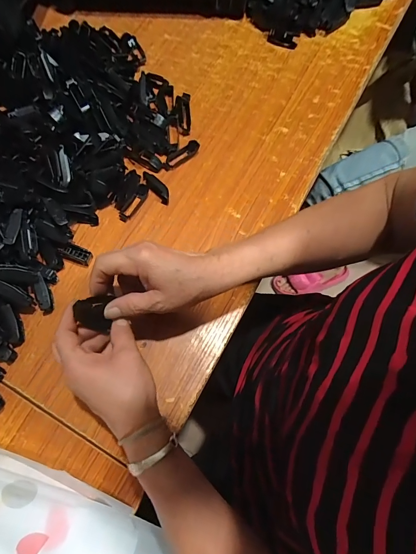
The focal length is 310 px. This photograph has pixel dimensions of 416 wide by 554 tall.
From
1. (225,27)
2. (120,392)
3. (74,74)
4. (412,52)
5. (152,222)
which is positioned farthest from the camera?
(412,52)

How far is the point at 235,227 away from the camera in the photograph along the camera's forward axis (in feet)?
1.386

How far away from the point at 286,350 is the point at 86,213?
314mm

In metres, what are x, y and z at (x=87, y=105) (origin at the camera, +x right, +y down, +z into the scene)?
(-0.175, -0.238, 0.445)

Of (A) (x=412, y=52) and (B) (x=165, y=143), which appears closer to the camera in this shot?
(B) (x=165, y=143)

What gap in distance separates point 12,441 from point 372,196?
471 millimetres

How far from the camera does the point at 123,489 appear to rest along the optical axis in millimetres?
289

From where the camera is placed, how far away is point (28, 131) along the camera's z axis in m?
0.421

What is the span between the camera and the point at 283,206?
17.34 inches

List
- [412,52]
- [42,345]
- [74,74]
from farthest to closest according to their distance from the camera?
[412,52] > [74,74] > [42,345]

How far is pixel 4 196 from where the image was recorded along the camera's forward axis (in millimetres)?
365

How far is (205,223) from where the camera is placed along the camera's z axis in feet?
1.388

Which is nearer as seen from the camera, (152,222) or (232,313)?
(232,313)

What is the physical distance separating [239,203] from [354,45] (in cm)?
32.9

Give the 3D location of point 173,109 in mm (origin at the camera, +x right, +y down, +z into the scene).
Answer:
(-57, -248, 490)

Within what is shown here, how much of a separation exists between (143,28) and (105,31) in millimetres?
77

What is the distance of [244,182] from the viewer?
45.0 cm

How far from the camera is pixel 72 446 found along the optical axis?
0.302 m

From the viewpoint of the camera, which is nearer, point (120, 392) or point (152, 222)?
point (120, 392)

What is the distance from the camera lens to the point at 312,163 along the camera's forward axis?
0.464 m

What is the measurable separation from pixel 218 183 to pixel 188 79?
20.1cm

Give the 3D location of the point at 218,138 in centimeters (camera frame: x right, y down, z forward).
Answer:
(1.0, -19.7, 47.9)
